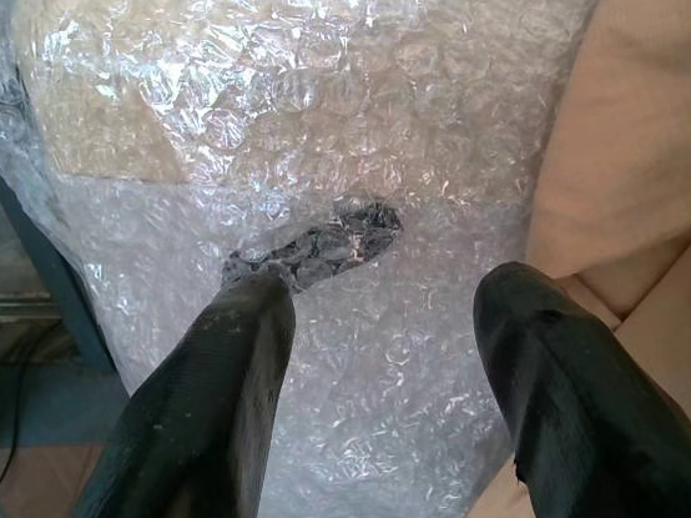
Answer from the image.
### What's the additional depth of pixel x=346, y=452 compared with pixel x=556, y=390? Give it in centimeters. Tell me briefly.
From the camera, pixel x=346, y=452 is more distant than pixel x=556, y=390 by 13.0cm.

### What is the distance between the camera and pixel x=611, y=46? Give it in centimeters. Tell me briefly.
From where the picture was taken, pixel x=611, y=46 is about 11.8cm away.

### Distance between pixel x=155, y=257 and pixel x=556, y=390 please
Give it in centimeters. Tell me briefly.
As the crow flies, pixel x=155, y=257 to pixel x=556, y=390 is 13.3cm.

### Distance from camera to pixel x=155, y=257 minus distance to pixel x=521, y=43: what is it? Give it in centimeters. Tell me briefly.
How much farther pixel x=155, y=257 is than pixel x=521, y=43 from the camera: 3.8cm.

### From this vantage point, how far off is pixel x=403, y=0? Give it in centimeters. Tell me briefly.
The z-distance from the camera to pixel x=403, y=0 is 12.3cm.

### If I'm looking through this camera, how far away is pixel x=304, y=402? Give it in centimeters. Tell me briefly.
The camera sees pixel x=304, y=402 at a depth of 18.4cm.

